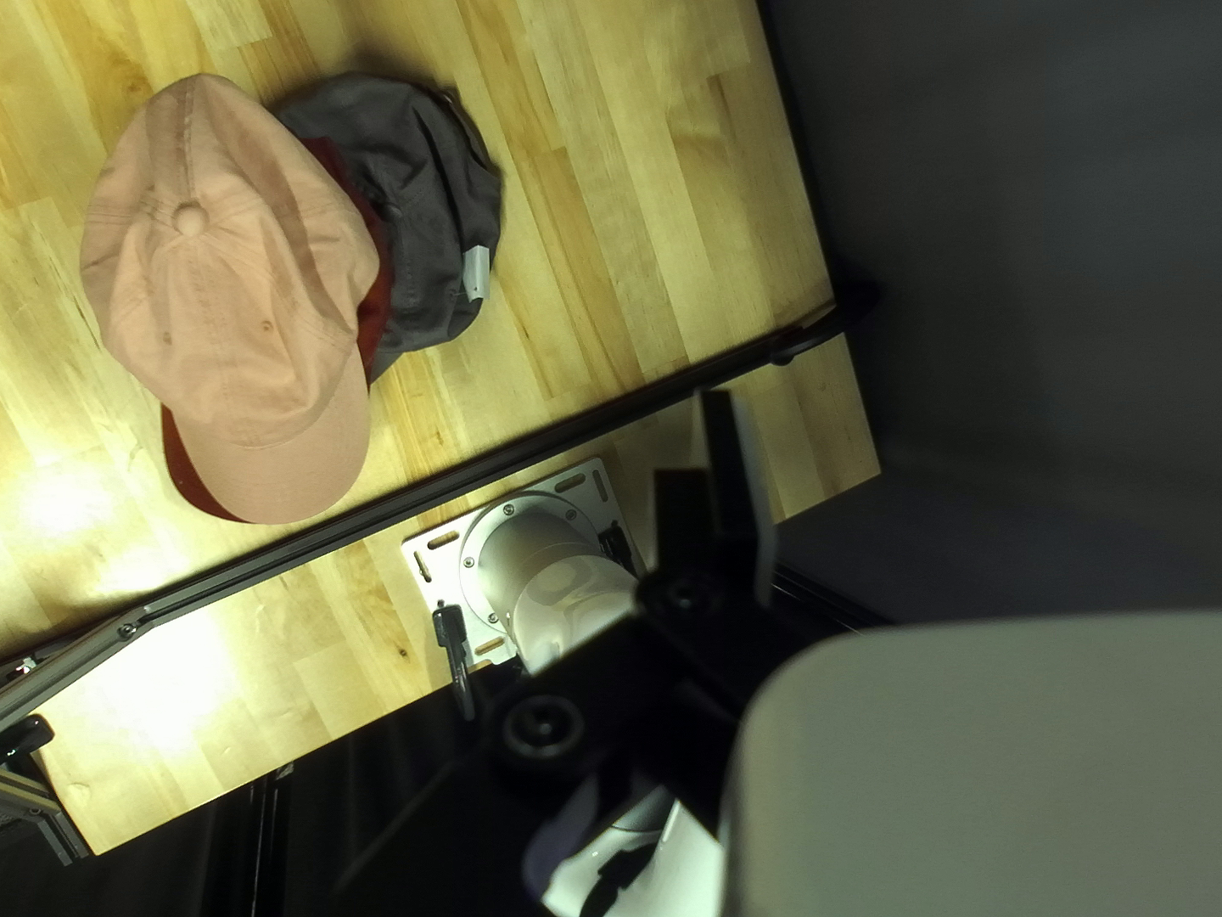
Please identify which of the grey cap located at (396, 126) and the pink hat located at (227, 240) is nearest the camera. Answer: The pink hat
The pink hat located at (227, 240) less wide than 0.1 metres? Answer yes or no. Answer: No
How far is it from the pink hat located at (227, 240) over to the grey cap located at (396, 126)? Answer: 0.157 metres
